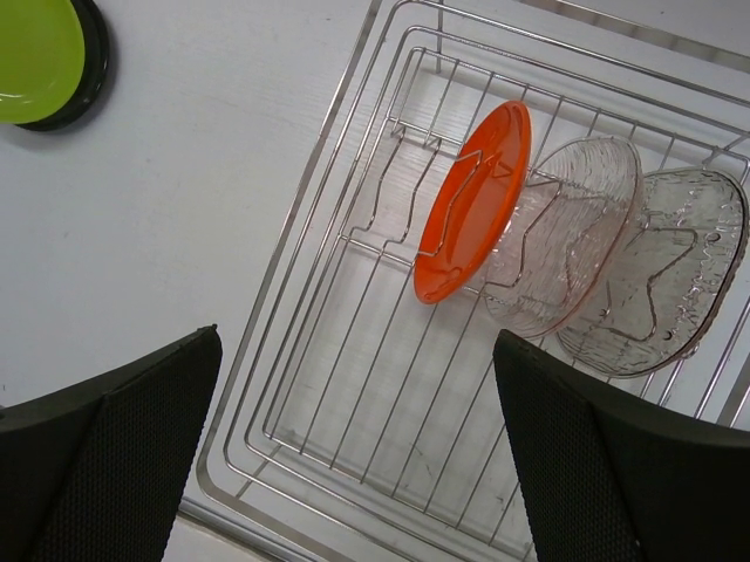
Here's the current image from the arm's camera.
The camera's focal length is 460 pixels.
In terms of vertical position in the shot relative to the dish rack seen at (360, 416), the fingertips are further up.
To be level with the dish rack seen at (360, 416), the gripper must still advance 9.4cm.
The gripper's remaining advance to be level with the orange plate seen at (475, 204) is 14.8cm.
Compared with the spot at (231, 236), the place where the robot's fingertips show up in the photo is lower.
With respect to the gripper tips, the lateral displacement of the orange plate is 7.0cm right.
